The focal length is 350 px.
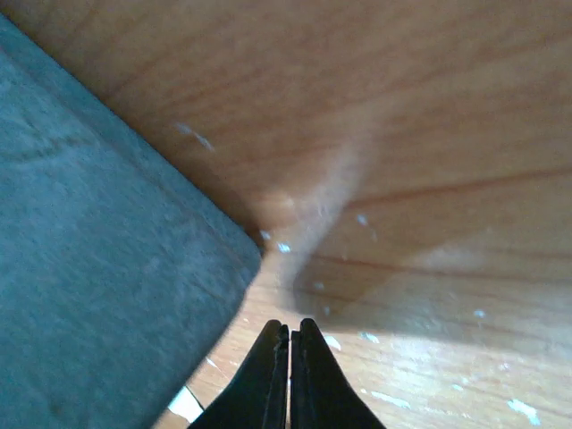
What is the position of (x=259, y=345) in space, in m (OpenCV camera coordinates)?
(-0.006, 0.029, 0.076)

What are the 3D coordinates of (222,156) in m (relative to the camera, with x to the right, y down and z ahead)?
(-0.014, -0.012, 0.078)

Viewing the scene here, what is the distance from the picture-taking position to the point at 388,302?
0.078 m

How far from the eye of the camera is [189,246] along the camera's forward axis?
79 mm

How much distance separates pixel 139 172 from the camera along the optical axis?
0.268ft

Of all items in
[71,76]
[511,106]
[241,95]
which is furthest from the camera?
[71,76]

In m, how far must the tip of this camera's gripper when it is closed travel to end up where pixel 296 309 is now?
0.006

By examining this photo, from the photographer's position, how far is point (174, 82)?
7.3 centimetres

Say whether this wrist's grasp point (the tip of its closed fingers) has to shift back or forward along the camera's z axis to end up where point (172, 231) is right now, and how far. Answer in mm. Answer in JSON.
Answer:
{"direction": "back", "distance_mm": 17}

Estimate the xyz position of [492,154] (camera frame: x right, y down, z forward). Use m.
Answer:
(0.029, -0.008, 0.049)

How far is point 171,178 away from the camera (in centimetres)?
8.4

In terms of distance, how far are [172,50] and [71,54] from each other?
0.116 ft

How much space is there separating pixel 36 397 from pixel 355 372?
0.254ft

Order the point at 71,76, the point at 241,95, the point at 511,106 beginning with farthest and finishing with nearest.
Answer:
the point at 71,76 → the point at 241,95 → the point at 511,106

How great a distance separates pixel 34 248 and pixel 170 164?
0.111 feet

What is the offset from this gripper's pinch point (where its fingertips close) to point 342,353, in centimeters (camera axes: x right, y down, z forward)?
(1.5, 0.7, 0.4)

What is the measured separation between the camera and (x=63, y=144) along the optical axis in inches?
3.02

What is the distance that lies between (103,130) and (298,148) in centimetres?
4.9

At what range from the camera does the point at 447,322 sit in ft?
0.236

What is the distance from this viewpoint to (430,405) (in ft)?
0.301

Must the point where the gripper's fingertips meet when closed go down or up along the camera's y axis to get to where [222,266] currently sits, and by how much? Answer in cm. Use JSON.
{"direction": "up", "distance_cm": 2.0}

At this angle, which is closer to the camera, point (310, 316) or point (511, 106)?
point (511, 106)

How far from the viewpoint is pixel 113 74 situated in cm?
8.1

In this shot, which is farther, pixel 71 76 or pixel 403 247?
pixel 71 76

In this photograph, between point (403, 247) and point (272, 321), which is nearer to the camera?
point (403, 247)

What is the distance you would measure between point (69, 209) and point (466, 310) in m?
0.082
